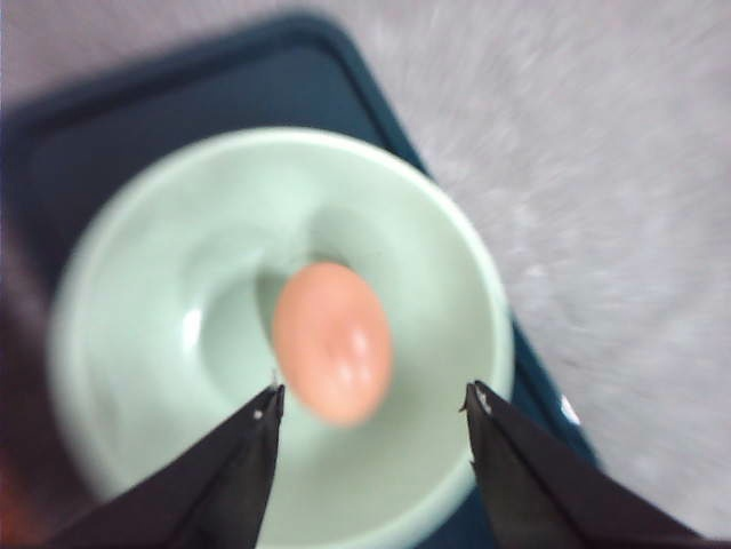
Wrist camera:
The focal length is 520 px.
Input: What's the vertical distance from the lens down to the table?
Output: It's 227 mm up.
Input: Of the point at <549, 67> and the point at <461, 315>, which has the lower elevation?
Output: The point at <549, 67> is lower.
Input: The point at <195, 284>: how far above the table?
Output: It's 33 mm up.
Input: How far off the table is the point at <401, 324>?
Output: Its height is 23 mm.
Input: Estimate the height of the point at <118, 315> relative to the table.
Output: It's 53 mm up.
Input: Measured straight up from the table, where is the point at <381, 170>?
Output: Its height is 64 mm.
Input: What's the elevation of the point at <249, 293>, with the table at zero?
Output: It's 18 mm up.
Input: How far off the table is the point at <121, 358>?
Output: It's 50 mm up.
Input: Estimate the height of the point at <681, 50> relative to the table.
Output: Its height is 0 mm.
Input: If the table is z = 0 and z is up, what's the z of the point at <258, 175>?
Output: Its height is 58 mm.
